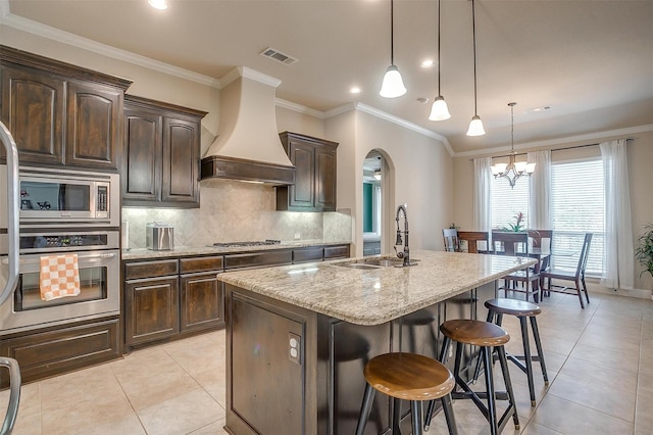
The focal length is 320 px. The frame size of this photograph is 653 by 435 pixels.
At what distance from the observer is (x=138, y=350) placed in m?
3.13

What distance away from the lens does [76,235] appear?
269 cm

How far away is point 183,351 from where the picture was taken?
123 inches

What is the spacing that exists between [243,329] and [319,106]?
413 cm

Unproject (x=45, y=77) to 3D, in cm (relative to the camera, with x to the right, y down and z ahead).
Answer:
(-225, -112, 260)

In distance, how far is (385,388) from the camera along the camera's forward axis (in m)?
1.30

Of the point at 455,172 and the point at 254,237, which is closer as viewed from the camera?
the point at 254,237

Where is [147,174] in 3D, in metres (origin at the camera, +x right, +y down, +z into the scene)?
(-1.87, -0.45, 3.38)

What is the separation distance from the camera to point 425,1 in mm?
2666

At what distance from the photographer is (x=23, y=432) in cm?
193

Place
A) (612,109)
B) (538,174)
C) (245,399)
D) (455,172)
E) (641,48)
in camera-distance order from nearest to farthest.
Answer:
(245,399) → (641,48) → (612,109) → (538,174) → (455,172)

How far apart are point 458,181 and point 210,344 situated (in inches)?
248

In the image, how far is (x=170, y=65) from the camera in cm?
379

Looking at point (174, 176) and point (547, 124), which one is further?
point (547, 124)

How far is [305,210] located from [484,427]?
135 inches

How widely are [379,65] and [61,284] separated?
374cm

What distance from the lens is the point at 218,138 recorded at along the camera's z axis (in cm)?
408

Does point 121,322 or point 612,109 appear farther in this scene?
point 612,109

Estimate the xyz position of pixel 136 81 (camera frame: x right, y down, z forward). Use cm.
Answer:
(-210, -150, 358)

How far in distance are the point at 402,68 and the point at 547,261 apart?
396cm

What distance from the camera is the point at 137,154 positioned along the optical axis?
331 cm

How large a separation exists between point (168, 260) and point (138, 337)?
29.4 inches

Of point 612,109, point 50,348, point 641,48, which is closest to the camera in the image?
point 50,348
